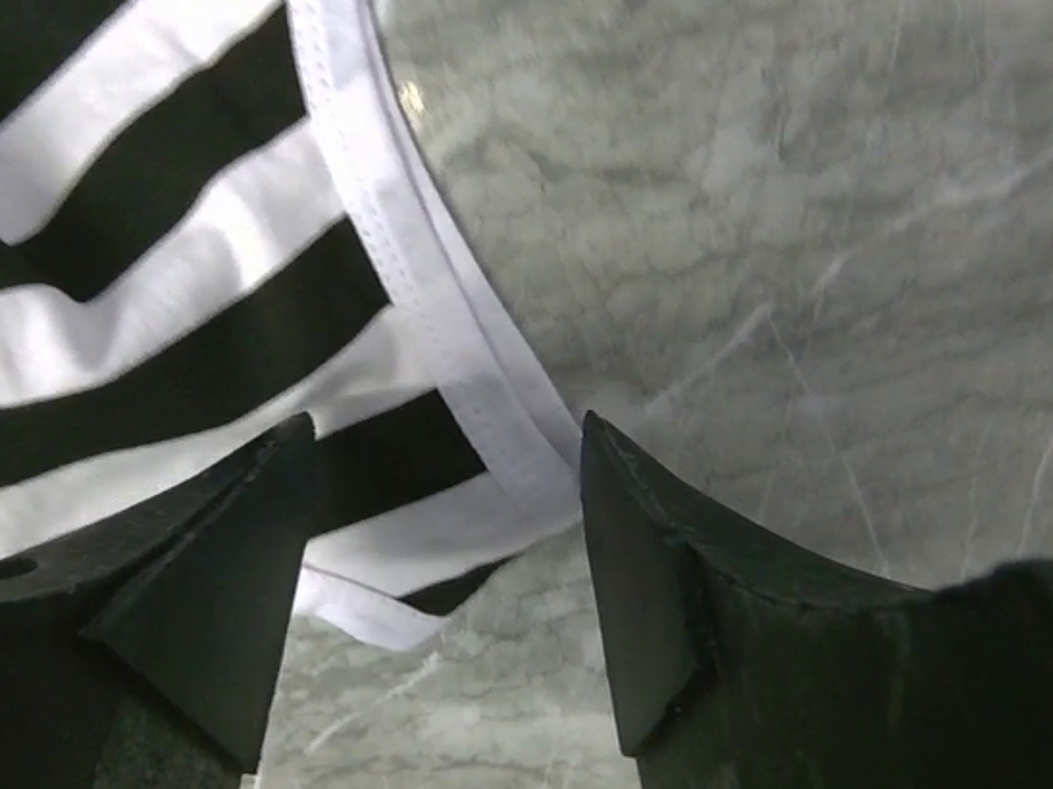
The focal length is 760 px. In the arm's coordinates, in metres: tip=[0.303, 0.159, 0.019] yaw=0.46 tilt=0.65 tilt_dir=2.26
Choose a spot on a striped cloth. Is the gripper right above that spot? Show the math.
Striped cloth: pixel (106, 272)
Where the gripper would land: (453, 423)
Error right in the picture ≈ -0.073 m
Error up in the picture ≈ 0.031 m
Picture right, in the arm's axes = (cos(yaw), sin(yaw)) = (cos(0.46), sin(0.46)) = (0.896, 0.444)
Picture up, in the arm's axes = (-sin(yaw), cos(yaw)) = (-0.444, 0.896)
Move = error right × picture right + error up × picture up = -0.073 × (0.896, 0.444) + 0.031 × (-0.444, 0.896) = (-0.079, -0.005) m
New position = tip + move = (0.303, 0.159) + (-0.079, -0.005) = (0.224, 0.154) m
Distance to move = √((-0.079)² + (-0.005)²) = 0.079 m
Lined up (within 0.02 m)? 0.079 ≥ 0.02, so no
